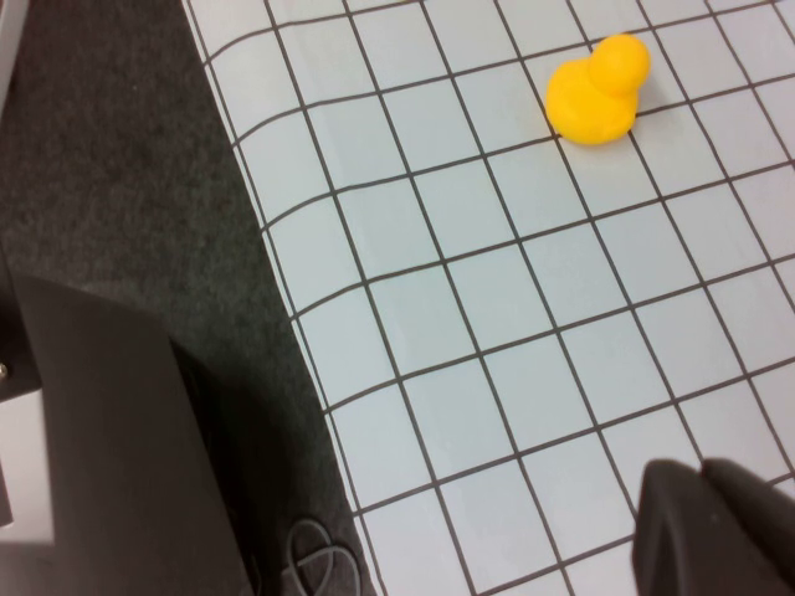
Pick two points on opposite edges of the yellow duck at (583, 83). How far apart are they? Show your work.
Physical size ~ 4.4 cm
Opposite edges: (554, 74), (637, 99)
Apparent size = sqrt((637 - 554)**2 + (99 - 74)**2) = 87 px
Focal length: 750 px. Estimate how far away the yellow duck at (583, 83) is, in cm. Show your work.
Distance = focal length * physical size / apparent size = 750 * 4.4 / 87 = 37.9 cm
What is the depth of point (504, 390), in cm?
35.2
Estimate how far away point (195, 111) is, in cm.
128.7
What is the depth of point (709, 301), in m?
0.377
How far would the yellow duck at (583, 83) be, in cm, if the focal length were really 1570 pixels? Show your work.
Distance = focal length * physical size / apparent size = 1570 * 4.4 / 87 = 79.4 cm
